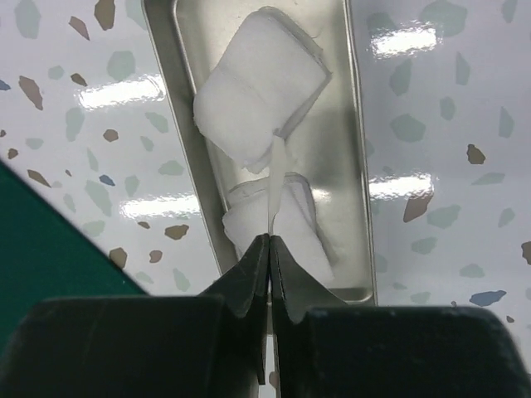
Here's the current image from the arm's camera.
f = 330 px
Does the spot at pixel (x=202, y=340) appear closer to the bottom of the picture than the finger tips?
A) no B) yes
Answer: B) yes
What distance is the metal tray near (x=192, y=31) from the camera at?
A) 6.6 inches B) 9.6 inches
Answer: A) 6.6 inches
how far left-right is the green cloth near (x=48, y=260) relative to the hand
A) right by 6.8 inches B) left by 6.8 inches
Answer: B) left by 6.8 inches
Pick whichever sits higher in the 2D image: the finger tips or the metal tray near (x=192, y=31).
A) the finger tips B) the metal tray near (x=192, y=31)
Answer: B) the metal tray near (x=192, y=31)
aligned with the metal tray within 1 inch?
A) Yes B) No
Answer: B) No
